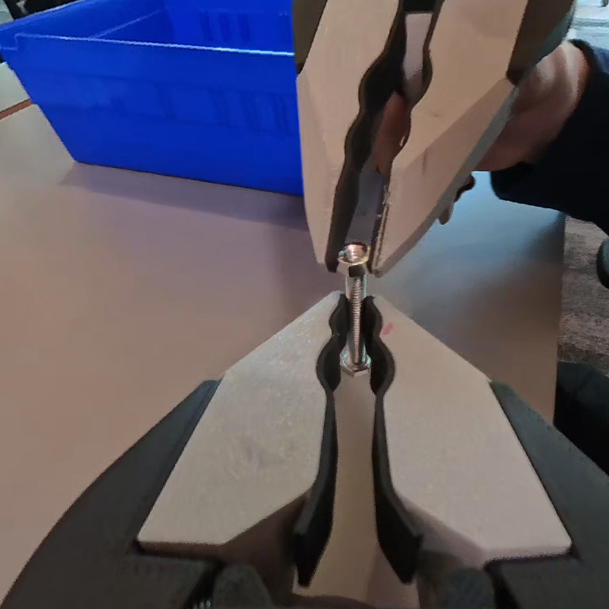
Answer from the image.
Seen from the camera, of the spot at pixel 543,223 and the spot at pixel 545,322 the further one is the spot at pixel 543,223.
The picture puts the spot at pixel 273,551 at a depth of 0.066m.
The camera sees the spot at pixel 196,164 at a depth of 0.383m.
From the viewpoint of this photo, the spot at pixel 494,371 is 0.213m away.
The picture puts the spot at pixel 181,178 at a depth of 0.404m.
